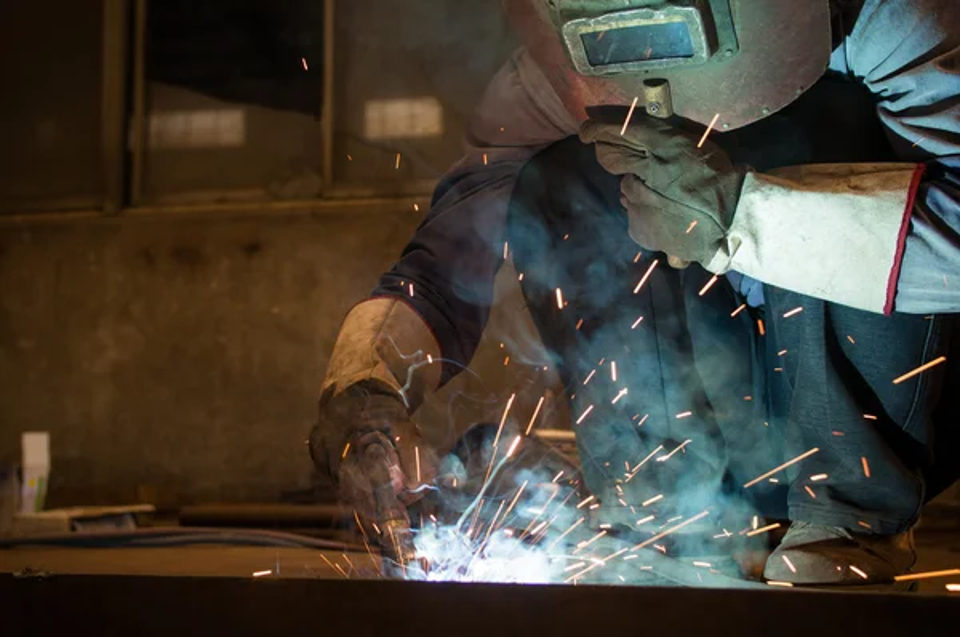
### The boot @ (839, 556) from the worn jeans @ (727, 372), distance? Measure in m. Round it.
0.3 m

### From the camera, how far is the welding glove @ (764, 215)? Measure in m. Round it.
1.5 m

### For this image, is the worn jeans @ (727, 372) less than 0.69 m away from the camera? Reply YES or NO.
NO

### How far does the camera sit from the boot? Measure in m. Round it.
1.5 m

### Tell me the distance from the camera to the surface at (612, 60). Measure in m. Round it.
1.5 m

### From this vantage point, how far off is the surface at (640, 320)? Measure in m. Round it.
1.7 m

### Give the 3D distance separating the welding glove @ (764, 215) and the surface at (680, 189). Measure in m. Round it.
0.1 m

